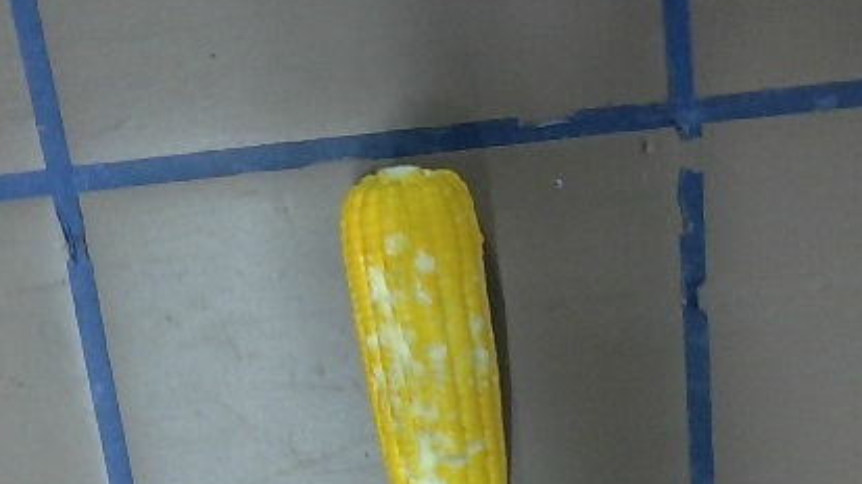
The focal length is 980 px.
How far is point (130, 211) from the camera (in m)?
0.367
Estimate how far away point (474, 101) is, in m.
0.357
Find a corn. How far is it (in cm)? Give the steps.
Pixel: (410, 220)
Endpoints: (373, 404), (499, 388)
Size in the image = √((499 - 373)² + (404 - 388)²) = 127 px
Physical size ≈ 4.6 cm
Depth = focal length · physical size / size in the image = 980 · 4.6 / 127 = 35.5 cm
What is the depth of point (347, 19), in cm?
34.8
